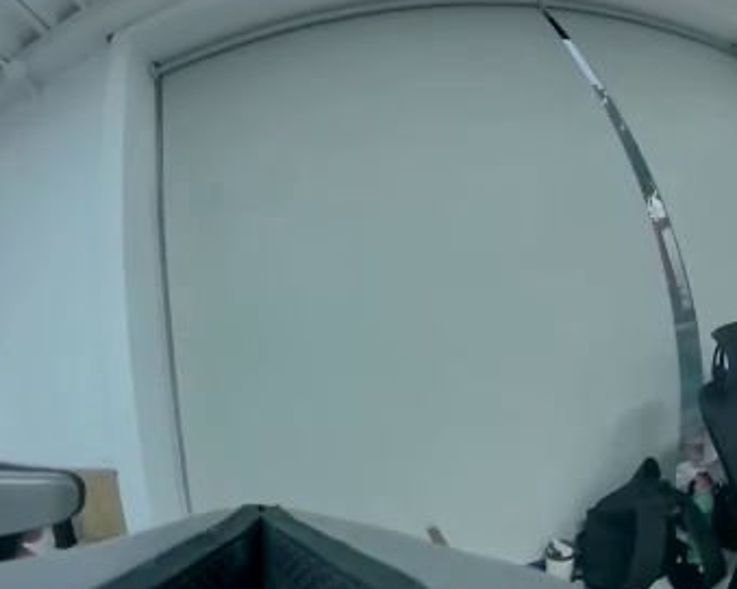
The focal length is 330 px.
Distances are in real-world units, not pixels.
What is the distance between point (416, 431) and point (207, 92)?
1446 mm

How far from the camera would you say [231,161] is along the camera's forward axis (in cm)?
104.5

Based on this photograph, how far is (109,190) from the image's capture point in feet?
2.583

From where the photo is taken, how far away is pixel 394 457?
862 mm

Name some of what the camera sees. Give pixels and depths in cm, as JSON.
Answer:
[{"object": "plain white wall", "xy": [433, 279], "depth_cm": 99.8}]

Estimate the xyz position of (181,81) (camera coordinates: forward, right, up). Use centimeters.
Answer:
(114.5, -72.1, 95.7)

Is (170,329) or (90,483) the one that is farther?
(170,329)

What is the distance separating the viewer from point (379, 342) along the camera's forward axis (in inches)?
36.87

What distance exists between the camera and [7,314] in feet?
2.288

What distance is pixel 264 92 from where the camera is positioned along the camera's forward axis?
1.134 m

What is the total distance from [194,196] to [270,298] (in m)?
0.471

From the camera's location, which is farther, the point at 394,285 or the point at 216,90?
the point at 216,90

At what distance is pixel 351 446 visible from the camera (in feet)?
2.802

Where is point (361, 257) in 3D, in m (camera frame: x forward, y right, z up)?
(0.992, -0.018, 0.110)

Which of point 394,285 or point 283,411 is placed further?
point 394,285

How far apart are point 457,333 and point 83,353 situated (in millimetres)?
1105

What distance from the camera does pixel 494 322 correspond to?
987mm

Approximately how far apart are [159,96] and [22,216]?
764 mm
